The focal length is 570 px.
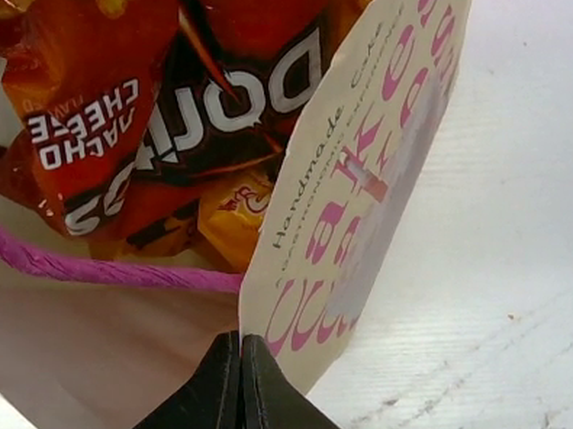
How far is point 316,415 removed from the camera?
0.090m

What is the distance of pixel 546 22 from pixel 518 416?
0.835 feet

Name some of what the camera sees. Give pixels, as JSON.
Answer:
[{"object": "orange packet", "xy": [240, 210]}]

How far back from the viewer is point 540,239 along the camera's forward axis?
0.379m

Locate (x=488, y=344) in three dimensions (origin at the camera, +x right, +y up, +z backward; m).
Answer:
(0.132, -0.086, -0.377)

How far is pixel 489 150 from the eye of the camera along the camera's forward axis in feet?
1.259

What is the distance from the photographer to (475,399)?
0.375 metres

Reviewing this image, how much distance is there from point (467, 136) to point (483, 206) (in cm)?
4.6

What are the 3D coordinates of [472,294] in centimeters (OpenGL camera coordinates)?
(12.1, -5.3, -37.9)

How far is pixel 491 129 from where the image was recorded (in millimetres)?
385

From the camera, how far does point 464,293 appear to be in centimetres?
37.9

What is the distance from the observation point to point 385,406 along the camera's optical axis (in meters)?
0.378

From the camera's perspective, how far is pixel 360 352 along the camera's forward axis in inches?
15.00

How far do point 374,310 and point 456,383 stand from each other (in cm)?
7.2

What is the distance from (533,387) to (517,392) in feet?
0.034
